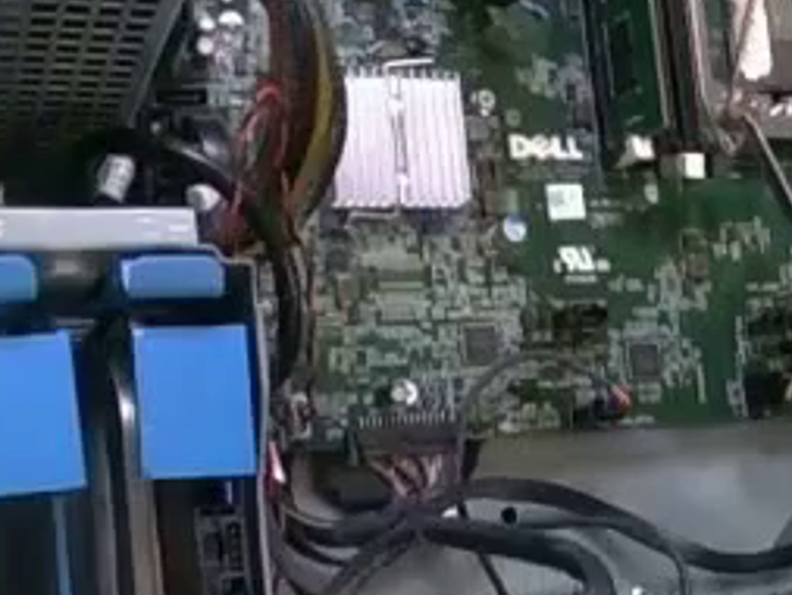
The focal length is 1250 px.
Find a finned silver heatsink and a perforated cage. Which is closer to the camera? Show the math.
Finned silver heatsink: pixel (408, 123), depth ≈ 37.4 cm
Perforated cage: pixel (48, 4), depth ≈ 24.4 cm
Comparison: 24.4 < 37.4
Closer: perforated cage
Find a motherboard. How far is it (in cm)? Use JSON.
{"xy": [630, 192], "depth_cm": 40.5}
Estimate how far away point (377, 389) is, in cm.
36.8
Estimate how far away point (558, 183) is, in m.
0.40
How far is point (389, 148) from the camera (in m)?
0.37
